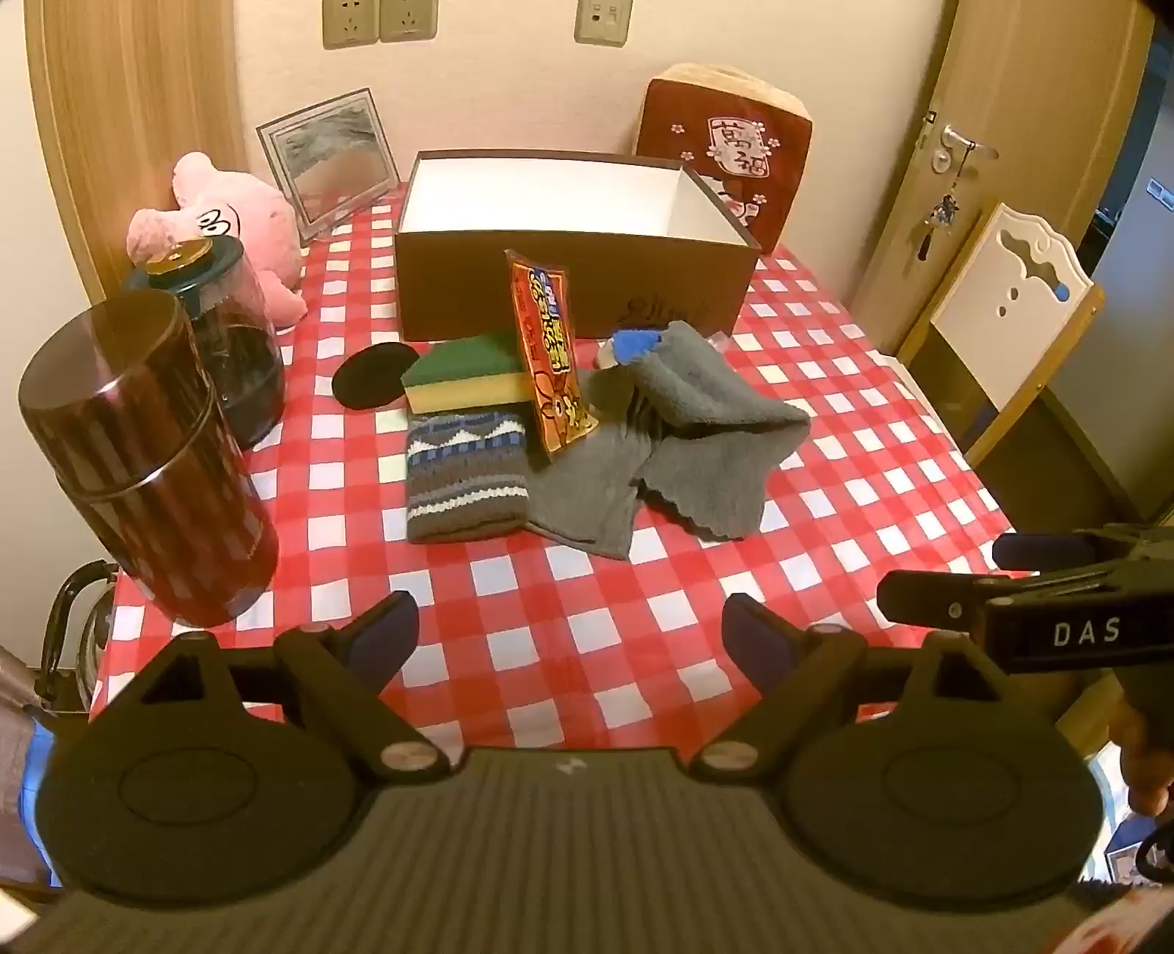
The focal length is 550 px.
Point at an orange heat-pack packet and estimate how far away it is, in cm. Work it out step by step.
Position in the image: (551, 351)
Opposite edges: (533, 265), (569, 443)
Size in the image = sqrt((569 - 533)**2 + (443 - 265)**2) = 182 px
Real size ~ 13.8 cm
Depth = focal length * real size / size in the image = 550 * 13.8 / 182 = 41.7 cm
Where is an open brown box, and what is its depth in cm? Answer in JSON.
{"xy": [580, 292], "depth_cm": 49.0}
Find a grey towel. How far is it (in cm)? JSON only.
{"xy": [704, 425], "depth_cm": 40.7}
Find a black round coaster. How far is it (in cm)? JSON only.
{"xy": [365, 373], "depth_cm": 46.4}
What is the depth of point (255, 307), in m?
0.357
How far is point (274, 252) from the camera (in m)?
0.454
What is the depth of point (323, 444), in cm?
41.3
